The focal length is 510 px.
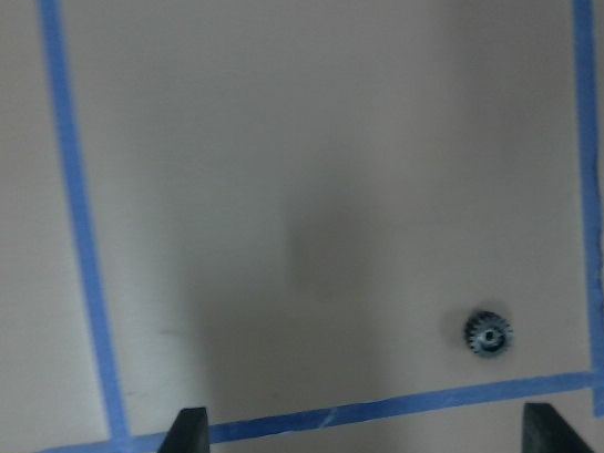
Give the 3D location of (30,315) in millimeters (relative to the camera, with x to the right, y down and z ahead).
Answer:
(-133, 43, 256)

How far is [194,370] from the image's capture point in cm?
25.7

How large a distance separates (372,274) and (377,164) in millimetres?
53

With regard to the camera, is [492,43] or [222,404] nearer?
[492,43]

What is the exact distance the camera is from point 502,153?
0.243 m

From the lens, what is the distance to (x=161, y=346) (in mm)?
256

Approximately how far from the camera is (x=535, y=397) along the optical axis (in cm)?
25.5

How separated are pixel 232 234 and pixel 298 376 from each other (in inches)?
3.08

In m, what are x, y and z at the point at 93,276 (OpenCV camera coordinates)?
(-0.101, 0.024, 0.254)

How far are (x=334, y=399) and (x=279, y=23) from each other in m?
0.184

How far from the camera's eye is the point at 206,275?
252 millimetres

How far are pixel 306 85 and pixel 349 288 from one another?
99 millimetres

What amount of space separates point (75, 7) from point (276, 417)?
0.218 m

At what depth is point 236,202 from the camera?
24.8cm

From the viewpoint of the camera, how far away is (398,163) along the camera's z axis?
0.802 feet

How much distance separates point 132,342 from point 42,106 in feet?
0.394

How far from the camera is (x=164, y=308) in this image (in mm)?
255

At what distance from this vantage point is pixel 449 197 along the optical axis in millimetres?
246

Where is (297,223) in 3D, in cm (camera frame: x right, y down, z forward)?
(-0.2, -0.2, 24.9)

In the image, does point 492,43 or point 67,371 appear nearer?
point 492,43
